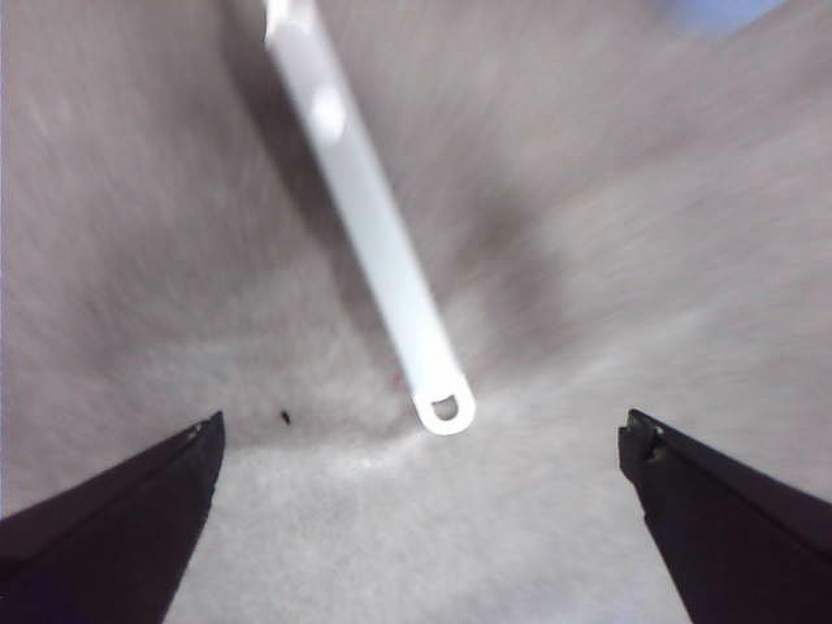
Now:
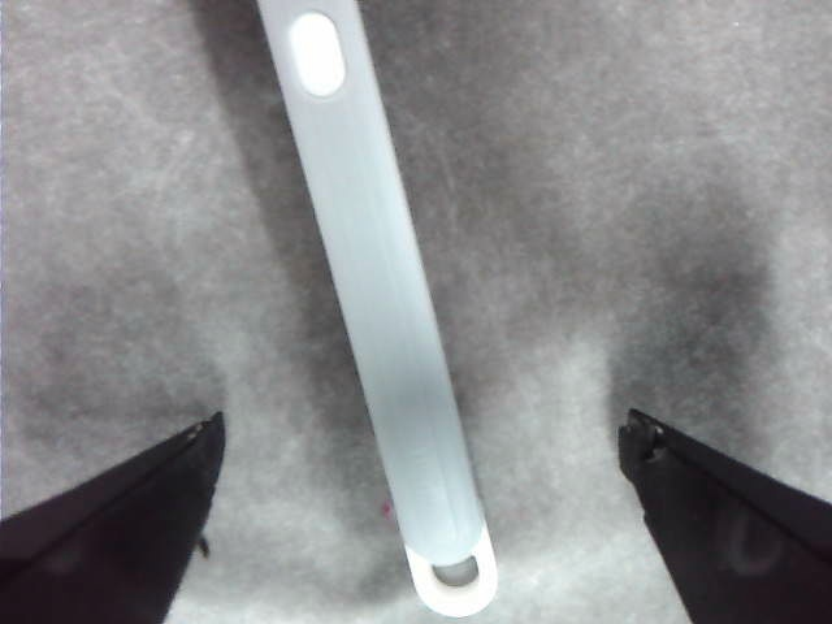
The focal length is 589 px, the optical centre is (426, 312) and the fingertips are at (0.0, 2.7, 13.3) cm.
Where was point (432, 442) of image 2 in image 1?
[422, 324]
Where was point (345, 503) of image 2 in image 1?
[372, 378]
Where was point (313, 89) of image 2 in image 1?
[328, 141]
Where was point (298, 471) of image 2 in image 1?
[341, 362]
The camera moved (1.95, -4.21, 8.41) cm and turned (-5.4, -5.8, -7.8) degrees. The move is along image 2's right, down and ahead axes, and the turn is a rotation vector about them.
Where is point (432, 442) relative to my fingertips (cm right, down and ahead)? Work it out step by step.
In image 1: (422, 324)
Lens distortion: small
Without the rotation = (422, 324) rotated by (5.4, 5.8, 7.8) degrees = (484, 272)
Disparity in y = 272 − 442 = -170 px
Pixels from centre = 272 − 312 = -40 px
Depth = (focal length × move down − pixels from centre × move ahead) ÷ disparity = (589 × (-4.21) − (-40) × 8.41) ÷ (-170) = (-2479.69 − (-336.4)) ÷ (-170) = -2143.29 ÷ (-170) = 12.6 cm
Right of the camera = (x − centre x) × depth ÷ focal length = (432 − 426) × 12.6 ÷ 589 = 0.1 cm
Down from the camera = (y − centre y) × depth ÷ focal length = (442 − 312) × 12.6 ÷ 589 = 2.8 cm
From the fingertips = (right, down, depth) − fingertips = (0.1, 2.8, 12.6) − (0.0, 2.7, 13.3) = (0.1, 0.1, -0.7) cm
Between the fingers? yes
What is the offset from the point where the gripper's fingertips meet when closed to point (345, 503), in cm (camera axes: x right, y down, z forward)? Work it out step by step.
In image 1: (372, 378)
Lens distortion: small
Without the rotation = (372, 378) rotated by (5.4, 5.8, 7.8) degrees = (427, 318)
Disparity in y = 318 − 503 = -185 px
Pixels from centre = 318 − 312 = 6 px
Depth = (focal length × move down − pixels from centre × move ahead) ÷ disparity = (589 × (-4.21) − 6 × 8.41) ÷ (-185) = (-2479.69 − 50.46) ÷ (-185) = -2530.15 ÷ (-185) = 13.7 cm
Right of the camera = (x − centre x) × depth ÷ focal length = (345 − 426) × 13.7 ÷ 589 = -1.9 cm
Down from the camera = (y − centre y) × depth ÷ focal length = (503 − 312) × 13.7 ÷ 589 = 4.4 cm
From the fingertips = (right, down, depth) − fingertips = (-1.9, 4.4, 13.7) − (0.0, 2.7, 13.3) = (-1.9, 1.7, 0.4) cm
Between the fingers? maybe
